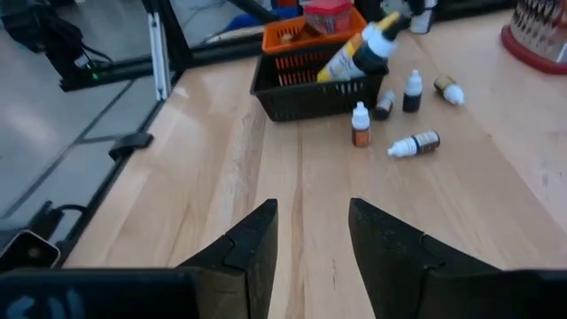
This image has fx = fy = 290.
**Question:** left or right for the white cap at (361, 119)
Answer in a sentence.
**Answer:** Compared with the jaws, the white cap at (361, 119) is off to the right.

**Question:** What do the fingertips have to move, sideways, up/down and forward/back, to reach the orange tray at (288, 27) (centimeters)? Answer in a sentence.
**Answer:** Using the gripper's own axes, the move from the fingertips to the orange tray at (288, 27) is 0.5 centimeters to the left, 9.7 centimeters up and 43.8 centimeters forward.

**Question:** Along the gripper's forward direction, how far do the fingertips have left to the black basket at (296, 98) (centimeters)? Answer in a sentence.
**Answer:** The gripper's remaining advance to be level with the black basket at (296, 98) is 24.9 centimeters.

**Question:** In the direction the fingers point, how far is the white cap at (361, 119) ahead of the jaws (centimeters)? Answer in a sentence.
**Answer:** The axial distance from the jaws to the white cap at (361, 119) is 19.1 centimeters.

